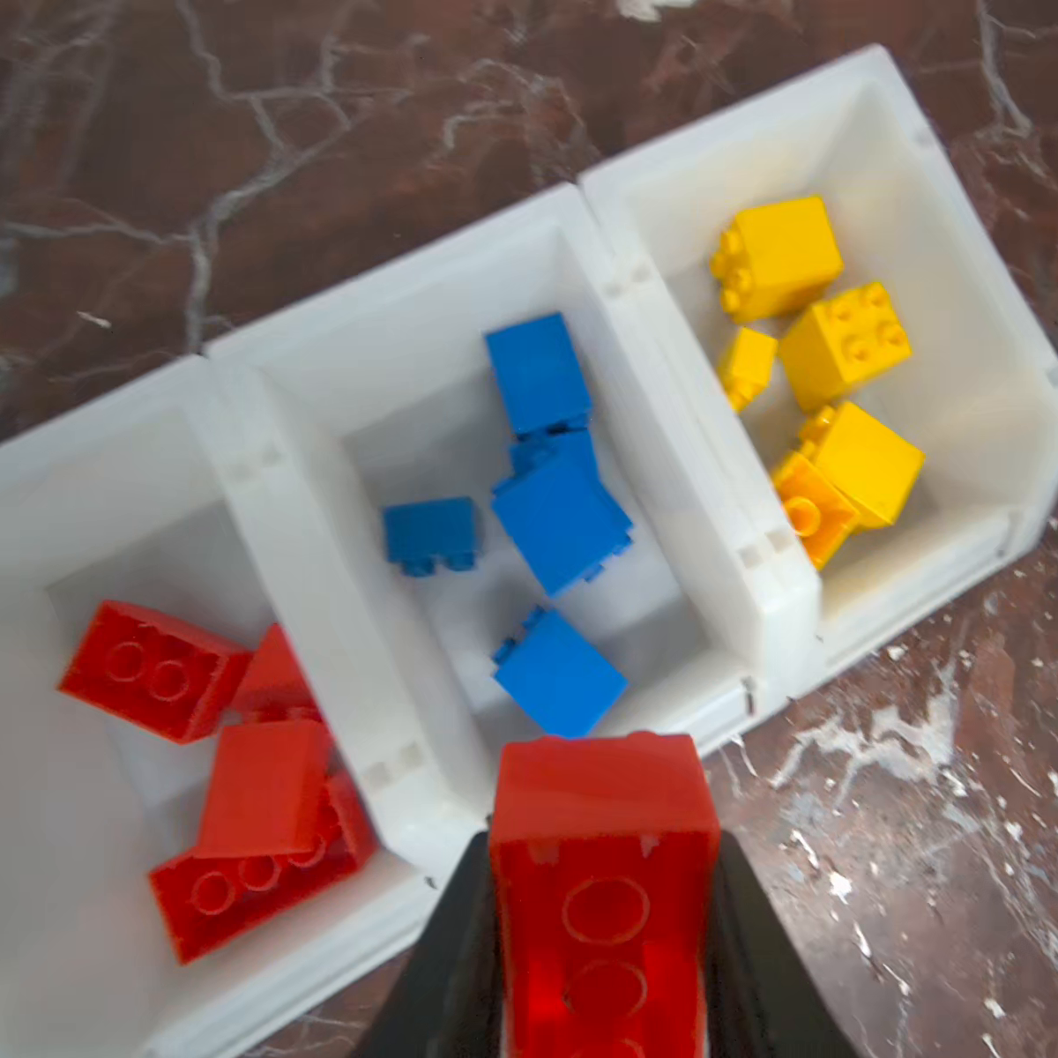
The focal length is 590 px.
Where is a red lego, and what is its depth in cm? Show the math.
Position in the image: (603, 835)
Opposite edges: (497, 895), (708, 895)
Size in pixels = 708 - 497 = 211 px
Physical size ≈ 2.8 cm
Depth = focal length * physical size / size in pixels = 590 * 2.8 / 211 = 7.8 cm
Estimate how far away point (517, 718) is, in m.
0.239
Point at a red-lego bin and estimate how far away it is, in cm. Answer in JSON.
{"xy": [215, 897], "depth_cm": 20.3}
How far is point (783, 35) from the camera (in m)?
0.294
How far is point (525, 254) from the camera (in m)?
0.192
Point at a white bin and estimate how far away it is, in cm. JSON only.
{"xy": [838, 137], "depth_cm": 22.7}
